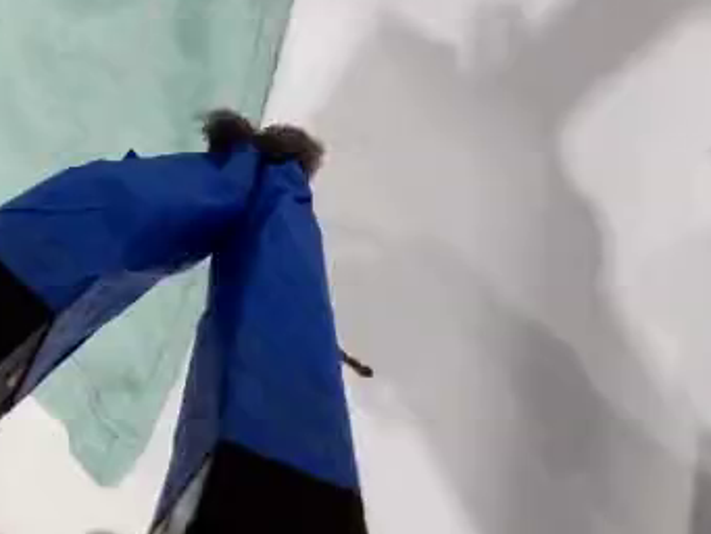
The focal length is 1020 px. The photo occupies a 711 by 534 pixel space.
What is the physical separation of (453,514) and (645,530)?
46 millimetres

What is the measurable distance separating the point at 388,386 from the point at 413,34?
0.087 metres

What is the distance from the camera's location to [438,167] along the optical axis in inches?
9.37

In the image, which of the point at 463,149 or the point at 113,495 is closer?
the point at 463,149

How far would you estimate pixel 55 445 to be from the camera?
336 millimetres

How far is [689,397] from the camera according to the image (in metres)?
0.225

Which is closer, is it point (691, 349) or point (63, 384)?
point (691, 349)

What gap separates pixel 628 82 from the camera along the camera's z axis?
0.700 ft

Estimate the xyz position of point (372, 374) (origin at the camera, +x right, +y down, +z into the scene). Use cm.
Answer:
(0.4, 2.7, 26.2)

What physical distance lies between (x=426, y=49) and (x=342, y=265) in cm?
5.9

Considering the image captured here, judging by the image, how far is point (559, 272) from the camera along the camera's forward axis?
0.757ft

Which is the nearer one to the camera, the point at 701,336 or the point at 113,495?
the point at 701,336

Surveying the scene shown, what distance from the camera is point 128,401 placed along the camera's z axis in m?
0.303

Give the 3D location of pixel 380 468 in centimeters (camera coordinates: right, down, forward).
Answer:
(0.6, 5.2, 26.8)

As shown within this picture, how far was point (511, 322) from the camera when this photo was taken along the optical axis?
23.9cm

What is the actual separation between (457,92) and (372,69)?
0.022 meters

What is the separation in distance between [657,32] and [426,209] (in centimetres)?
6.3

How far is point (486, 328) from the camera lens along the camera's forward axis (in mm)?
243

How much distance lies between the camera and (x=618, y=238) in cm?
22.3

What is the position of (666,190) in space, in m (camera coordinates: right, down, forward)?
(0.062, -0.016, 0.216)
